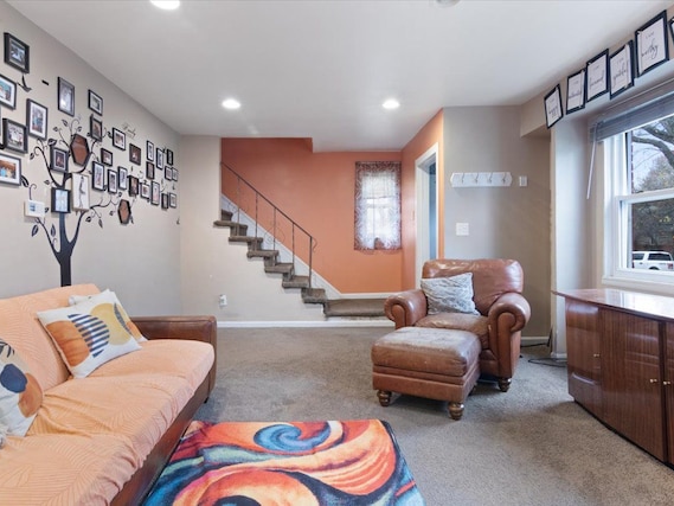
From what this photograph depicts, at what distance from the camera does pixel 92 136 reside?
2733mm

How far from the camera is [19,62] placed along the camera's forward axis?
80.7 inches

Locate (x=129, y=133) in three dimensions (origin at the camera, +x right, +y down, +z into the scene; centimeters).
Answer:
(-195, -113, 329)

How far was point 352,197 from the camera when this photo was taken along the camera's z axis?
5598 millimetres

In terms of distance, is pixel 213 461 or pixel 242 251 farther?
pixel 242 251

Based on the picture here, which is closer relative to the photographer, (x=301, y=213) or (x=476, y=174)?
(x=476, y=174)

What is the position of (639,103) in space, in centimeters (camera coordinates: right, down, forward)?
(223, -110, 264)

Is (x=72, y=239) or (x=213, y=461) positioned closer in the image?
(x=213, y=461)

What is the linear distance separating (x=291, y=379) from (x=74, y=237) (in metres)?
1.92

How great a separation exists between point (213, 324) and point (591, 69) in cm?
338

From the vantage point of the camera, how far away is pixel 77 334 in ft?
5.81

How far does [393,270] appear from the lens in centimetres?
563

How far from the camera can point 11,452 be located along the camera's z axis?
3.56ft

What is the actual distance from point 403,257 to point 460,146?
2.21m

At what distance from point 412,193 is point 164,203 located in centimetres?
320

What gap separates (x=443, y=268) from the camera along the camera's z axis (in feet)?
10.7

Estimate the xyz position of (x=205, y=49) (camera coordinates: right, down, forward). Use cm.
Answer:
(-93, -145, 250)

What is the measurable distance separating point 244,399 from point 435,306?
1.68m

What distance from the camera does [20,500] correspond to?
88cm

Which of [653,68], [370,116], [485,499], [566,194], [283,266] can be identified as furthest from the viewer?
[283,266]

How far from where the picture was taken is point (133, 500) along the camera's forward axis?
1.24 m

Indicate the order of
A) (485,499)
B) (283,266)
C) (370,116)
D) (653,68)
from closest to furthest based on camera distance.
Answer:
1. (485,499)
2. (653,68)
3. (370,116)
4. (283,266)

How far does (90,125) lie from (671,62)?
3989 mm
